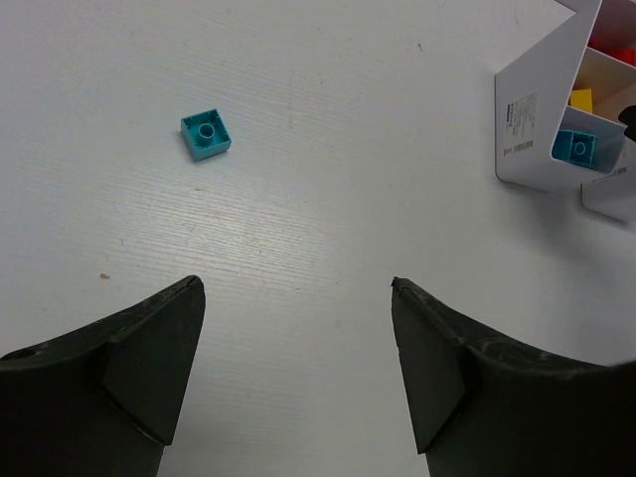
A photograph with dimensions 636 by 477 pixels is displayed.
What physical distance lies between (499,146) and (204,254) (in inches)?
14.09

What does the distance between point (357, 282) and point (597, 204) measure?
345mm

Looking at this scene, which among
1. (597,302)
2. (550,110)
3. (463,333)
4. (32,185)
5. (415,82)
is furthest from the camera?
(597,302)

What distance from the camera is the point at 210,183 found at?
341 millimetres

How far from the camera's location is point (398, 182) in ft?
1.337

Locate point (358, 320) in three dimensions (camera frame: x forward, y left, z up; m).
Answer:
(0.367, -0.045, -0.074)

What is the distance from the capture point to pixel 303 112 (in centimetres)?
38.3

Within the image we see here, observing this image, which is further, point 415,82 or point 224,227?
point 415,82

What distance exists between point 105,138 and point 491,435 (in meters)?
0.341

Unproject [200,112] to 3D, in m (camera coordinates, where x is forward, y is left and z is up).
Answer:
(0.347, 0.098, 0.115)

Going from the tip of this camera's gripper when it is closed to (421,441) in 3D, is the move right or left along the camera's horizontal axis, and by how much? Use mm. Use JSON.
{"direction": "right", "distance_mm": 36}

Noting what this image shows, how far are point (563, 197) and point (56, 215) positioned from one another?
1.810 feet

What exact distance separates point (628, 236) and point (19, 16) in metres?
0.715

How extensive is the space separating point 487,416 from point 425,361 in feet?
0.118

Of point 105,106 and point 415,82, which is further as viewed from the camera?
point 415,82

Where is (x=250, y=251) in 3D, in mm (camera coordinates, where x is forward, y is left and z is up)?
(343, 52, -9)

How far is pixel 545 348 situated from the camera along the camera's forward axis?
439 mm

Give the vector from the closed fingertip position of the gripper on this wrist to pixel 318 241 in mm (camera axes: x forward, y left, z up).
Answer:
(217, -13, 17)

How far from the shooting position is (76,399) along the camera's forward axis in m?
0.069

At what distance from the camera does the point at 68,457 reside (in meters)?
0.071

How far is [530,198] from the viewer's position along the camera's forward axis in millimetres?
469

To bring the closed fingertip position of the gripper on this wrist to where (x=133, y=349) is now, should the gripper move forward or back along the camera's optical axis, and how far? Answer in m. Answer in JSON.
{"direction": "back", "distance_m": 0.059}

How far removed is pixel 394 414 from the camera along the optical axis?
0.364 meters

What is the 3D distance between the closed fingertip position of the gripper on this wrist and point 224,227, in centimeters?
20.4

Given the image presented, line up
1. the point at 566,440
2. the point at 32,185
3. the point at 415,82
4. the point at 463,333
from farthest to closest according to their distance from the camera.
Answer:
the point at 415,82 > the point at 32,185 > the point at 463,333 > the point at 566,440

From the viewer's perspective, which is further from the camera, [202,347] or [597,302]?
[597,302]

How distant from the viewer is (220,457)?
1.012 feet
